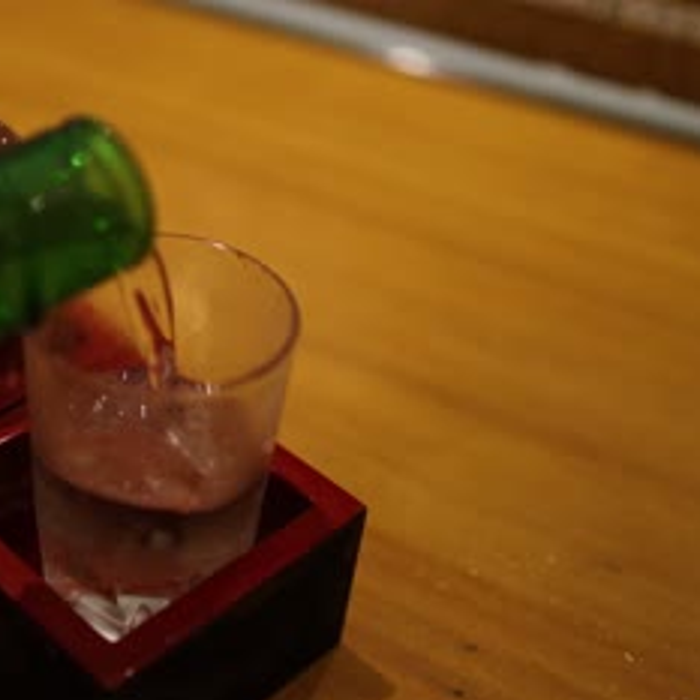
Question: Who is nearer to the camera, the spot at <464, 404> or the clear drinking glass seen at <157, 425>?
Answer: the clear drinking glass seen at <157, 425>

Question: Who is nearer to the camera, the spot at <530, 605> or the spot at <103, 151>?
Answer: the spot at <103, 151>

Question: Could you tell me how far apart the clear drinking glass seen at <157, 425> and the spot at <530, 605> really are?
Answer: 0.111m

